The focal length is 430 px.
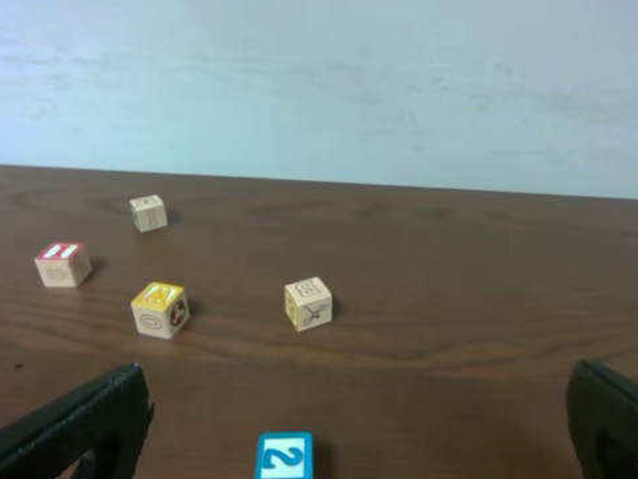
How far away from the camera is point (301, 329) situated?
0.36 m

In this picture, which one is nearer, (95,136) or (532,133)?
(532,133)

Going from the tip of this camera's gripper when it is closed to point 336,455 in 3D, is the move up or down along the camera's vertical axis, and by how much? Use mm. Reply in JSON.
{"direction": "down", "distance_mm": 99}

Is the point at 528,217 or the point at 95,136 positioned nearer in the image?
the point at 528,217

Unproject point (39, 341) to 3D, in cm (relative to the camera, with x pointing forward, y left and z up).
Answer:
(35.2, 21.8, -7.9)

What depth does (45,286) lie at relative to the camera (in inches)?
16.17

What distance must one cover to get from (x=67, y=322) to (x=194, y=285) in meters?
0.10

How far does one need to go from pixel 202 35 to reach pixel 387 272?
39.1 centimetres

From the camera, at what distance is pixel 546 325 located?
0.36m

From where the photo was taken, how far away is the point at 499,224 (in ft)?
1.72

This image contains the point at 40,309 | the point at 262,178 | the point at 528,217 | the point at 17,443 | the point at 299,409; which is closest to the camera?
the point at 17,443

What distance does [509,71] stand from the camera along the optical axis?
0.54 m

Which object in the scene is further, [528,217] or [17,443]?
[528,217]

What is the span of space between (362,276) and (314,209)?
154 millimetres

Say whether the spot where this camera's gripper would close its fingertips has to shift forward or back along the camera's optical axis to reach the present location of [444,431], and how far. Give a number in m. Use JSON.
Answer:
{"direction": "forward", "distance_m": 0.182}

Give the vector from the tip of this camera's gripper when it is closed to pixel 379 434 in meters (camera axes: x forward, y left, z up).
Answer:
(0.182, -0.033, -0.092)

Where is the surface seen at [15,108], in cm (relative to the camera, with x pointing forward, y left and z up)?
(65.0, 43.6, 18.9)

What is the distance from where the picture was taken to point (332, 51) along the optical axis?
553 mm

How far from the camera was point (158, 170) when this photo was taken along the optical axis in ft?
2.19

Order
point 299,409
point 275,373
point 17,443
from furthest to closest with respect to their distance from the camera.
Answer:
point 275,373, point 299,409, point 17,443

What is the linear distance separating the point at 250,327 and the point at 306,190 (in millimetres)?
281

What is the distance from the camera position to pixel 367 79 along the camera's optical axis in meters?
0.56

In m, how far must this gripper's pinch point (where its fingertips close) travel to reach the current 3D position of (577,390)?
0.05

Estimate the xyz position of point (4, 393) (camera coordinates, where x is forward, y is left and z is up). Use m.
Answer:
(0.309, 0.214, -0.105)

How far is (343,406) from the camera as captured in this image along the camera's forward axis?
29.6cm

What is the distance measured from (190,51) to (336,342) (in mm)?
440

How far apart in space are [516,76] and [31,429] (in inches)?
23.88
